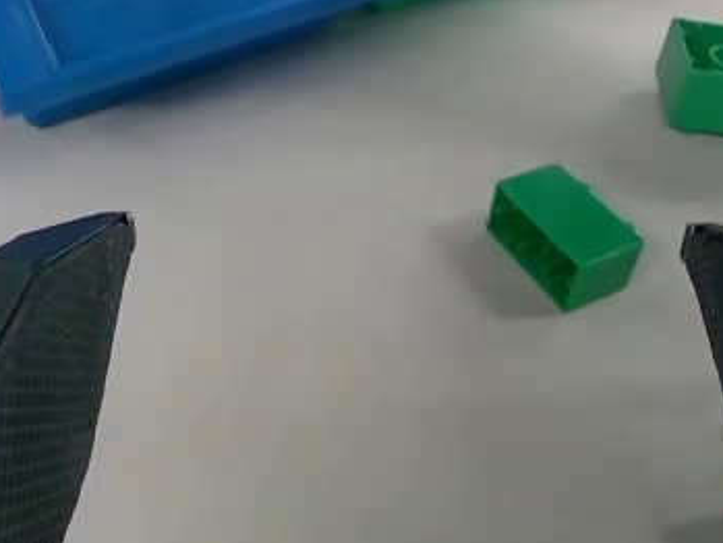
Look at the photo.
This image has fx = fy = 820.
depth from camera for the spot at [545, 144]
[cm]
22.8 cm

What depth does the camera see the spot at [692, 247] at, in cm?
10.3 cm

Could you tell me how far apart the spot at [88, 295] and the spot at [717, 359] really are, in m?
0.072 m

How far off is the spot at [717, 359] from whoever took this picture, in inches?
3.8 in

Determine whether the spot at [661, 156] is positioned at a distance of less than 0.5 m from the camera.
yes

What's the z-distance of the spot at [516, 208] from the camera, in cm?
19.4 cm

